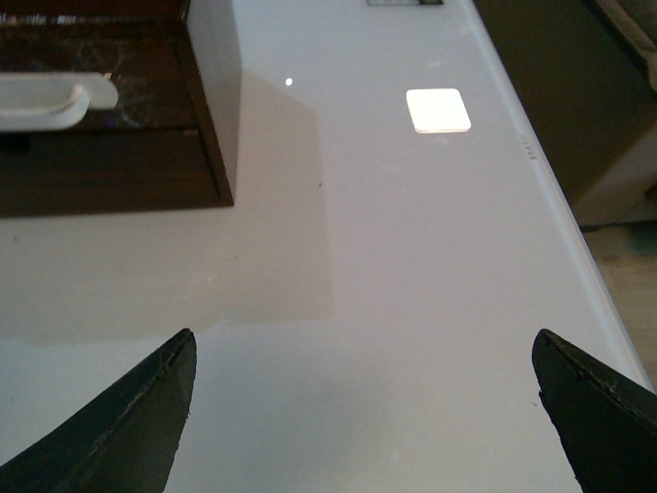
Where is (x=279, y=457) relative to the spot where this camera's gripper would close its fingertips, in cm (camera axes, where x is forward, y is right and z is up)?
(23.0, -4.8, -14.5)

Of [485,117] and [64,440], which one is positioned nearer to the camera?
[64,440]

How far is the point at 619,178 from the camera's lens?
3.488ft

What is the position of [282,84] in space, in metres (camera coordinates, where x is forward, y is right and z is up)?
(0.581, -0.065, 0.238)

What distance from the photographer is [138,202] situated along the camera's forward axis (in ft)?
1.40

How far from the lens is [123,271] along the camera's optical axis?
1.339 feet

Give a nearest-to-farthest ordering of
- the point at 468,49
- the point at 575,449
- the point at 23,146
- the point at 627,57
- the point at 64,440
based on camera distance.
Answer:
the point at 64,440, the point at 575,449, the point at 23,146, the point at 468,49, the point at 627,57

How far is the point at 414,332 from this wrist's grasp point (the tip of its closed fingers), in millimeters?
308

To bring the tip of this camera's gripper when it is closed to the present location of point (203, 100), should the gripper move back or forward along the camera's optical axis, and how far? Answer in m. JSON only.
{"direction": "forward", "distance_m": 0.218}

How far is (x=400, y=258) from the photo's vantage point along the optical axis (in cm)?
43.9

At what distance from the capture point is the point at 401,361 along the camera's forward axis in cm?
37.8

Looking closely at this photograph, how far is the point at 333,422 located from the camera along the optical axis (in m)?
0.35

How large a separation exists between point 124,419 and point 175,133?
317 millimetres

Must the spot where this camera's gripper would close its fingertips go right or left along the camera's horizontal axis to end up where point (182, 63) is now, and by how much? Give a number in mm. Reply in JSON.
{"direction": "left", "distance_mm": 112}

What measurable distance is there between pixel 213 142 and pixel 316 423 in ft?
0.85

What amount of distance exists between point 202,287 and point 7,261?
0.652 feet

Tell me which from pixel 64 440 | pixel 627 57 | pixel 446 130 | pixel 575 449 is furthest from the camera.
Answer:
pixel 627 57

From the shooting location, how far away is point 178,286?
404mm

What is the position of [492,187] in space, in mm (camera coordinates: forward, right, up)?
(505, 203, 79)

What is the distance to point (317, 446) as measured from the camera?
0.34 meters

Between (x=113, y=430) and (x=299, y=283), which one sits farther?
(x=299, y=283)

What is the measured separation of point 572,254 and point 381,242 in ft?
0.71

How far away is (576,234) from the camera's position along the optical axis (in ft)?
1.55

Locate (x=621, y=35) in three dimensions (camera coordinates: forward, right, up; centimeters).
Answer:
(90.7, 65.6, 48.4)

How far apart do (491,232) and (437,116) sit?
0.20 m

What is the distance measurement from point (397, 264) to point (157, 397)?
37.0cm

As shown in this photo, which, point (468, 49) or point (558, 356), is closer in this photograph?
point (558, 356)
